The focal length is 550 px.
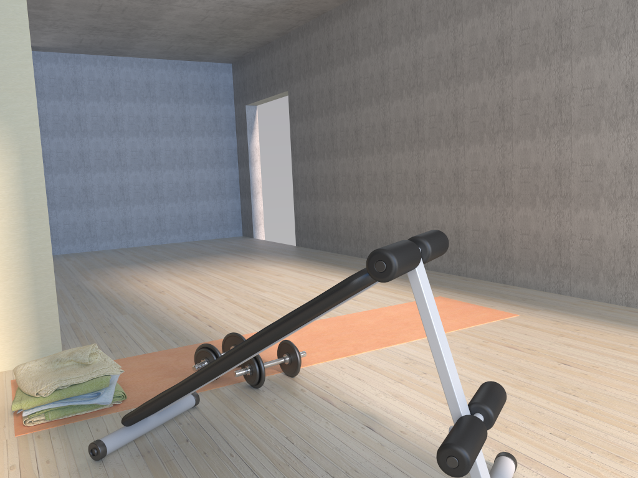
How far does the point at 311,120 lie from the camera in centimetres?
678

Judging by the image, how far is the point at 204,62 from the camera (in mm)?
8572

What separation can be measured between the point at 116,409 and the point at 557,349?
2.11 metres

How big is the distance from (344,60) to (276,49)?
1.72 metres

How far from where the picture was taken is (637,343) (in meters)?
2.83

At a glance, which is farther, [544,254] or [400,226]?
[400,226]

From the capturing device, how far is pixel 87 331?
356cm

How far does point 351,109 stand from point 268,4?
4.64 ft

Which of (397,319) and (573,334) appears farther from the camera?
(397,319)

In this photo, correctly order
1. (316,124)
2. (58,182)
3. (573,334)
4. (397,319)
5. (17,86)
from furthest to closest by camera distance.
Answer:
(58,182) > (316,124) > (397,319) > (573,334) > (17,86)

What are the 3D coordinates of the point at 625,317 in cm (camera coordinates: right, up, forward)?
(183, -47, 330)

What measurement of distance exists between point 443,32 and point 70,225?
572cm

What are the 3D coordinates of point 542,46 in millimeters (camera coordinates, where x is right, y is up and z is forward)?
(1574, 1355, 3895)

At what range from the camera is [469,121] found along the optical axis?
14.9ft

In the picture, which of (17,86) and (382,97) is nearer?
(17,86)

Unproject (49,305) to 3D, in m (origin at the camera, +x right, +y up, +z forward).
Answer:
(-1.43, -0.36, 2.93)

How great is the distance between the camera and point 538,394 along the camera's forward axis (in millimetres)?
2251

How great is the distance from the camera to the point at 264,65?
7777 millimetres

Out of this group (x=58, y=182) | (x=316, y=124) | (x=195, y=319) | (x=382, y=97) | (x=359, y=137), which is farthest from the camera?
(x=58, y=182)

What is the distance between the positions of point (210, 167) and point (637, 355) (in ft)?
23.3

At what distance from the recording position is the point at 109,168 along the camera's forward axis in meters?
7.99

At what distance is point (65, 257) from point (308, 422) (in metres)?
6.31

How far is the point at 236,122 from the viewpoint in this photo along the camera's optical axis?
8.87 metres
